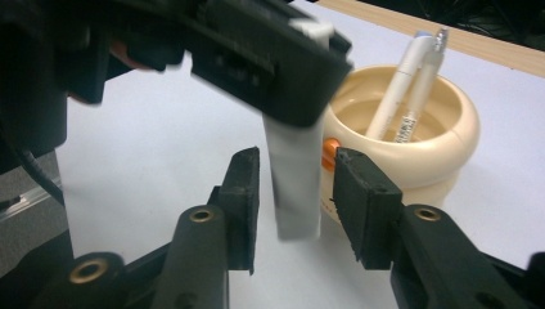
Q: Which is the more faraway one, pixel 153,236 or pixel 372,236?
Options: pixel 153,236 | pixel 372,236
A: pixel 153,236
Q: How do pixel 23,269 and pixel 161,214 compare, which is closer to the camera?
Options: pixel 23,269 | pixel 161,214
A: pixel 161,214
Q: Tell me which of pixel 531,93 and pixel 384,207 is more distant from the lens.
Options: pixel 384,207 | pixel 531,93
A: pixel 531,93
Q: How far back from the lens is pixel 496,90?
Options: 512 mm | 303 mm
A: 303 mm
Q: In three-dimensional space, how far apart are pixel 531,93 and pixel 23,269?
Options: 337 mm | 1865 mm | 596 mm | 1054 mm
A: 596 mm
